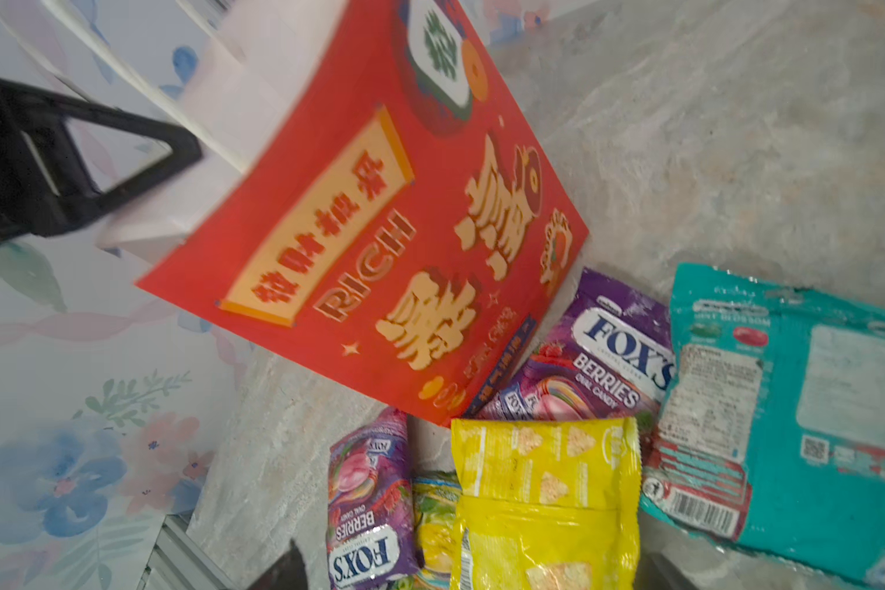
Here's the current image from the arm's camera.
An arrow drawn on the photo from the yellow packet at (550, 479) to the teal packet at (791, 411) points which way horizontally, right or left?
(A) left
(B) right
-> (B)
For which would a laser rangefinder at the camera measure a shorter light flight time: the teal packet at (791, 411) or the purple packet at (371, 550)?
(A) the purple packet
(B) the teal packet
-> (B)
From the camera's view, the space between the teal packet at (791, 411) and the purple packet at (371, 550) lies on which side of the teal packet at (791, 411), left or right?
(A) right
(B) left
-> (B)
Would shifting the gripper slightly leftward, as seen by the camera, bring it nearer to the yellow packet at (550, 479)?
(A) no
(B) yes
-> (A)
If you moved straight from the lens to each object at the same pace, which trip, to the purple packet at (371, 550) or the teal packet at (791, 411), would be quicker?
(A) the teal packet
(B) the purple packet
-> (A)
